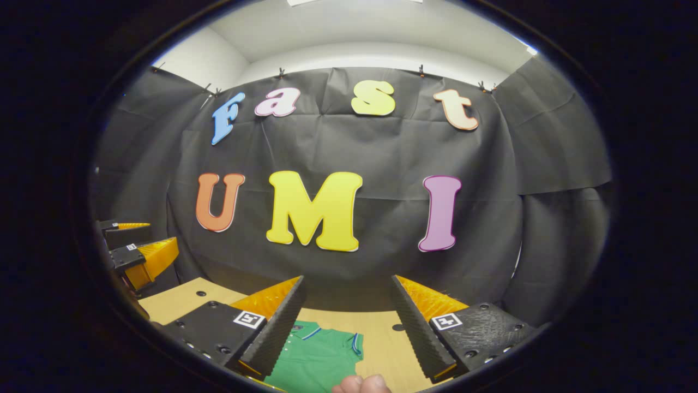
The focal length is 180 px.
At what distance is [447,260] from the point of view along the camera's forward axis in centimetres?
56.5

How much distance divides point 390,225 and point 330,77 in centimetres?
84.7

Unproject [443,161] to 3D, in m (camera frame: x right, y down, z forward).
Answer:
(0.359, -0.176, 0.590)

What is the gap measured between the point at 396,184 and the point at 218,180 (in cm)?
75.8

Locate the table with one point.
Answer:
(381, 333)

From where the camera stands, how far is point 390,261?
575 millimetres

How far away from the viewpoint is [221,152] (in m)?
0.62

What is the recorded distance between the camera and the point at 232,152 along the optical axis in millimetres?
625

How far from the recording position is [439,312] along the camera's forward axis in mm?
74

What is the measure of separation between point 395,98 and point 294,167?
22.49 inches

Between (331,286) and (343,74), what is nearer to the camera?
(331,286)

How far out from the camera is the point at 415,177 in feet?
1.95

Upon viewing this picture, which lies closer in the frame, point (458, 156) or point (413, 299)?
point (413, 299)

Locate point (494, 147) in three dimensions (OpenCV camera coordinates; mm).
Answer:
(655, -278, 553)

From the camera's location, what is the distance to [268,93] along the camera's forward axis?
67.0 centimetres

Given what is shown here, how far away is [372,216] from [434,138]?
0.43 meters

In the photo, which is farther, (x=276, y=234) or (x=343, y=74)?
(x=343, y=74)

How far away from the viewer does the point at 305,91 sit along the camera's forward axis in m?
0.67
